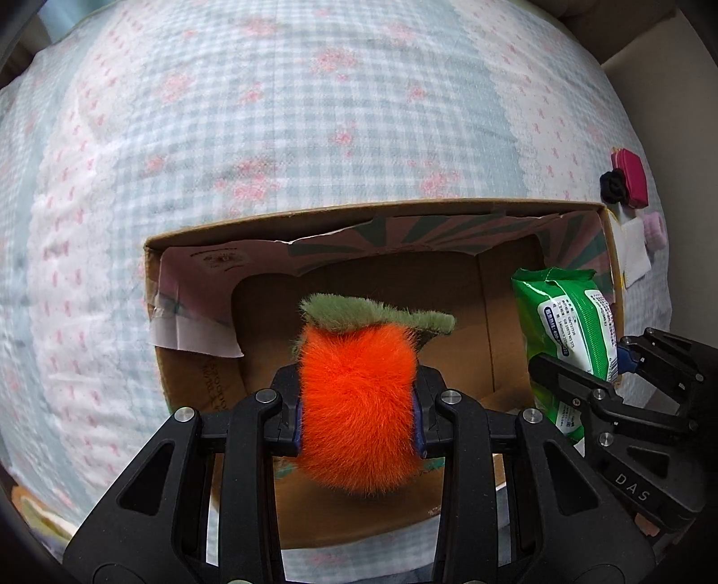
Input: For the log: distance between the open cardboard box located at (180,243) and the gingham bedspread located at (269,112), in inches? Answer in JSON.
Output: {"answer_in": 6.6}
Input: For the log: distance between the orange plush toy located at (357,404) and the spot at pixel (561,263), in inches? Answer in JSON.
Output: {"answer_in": 9.8}
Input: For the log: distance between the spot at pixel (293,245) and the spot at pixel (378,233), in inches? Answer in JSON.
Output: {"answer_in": 1.8}
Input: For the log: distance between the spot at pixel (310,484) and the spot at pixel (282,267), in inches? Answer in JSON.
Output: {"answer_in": 6.0}
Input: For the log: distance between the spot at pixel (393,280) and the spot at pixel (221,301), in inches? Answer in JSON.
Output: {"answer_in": 5.0}
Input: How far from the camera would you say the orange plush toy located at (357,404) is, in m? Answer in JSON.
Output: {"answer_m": 0.078}
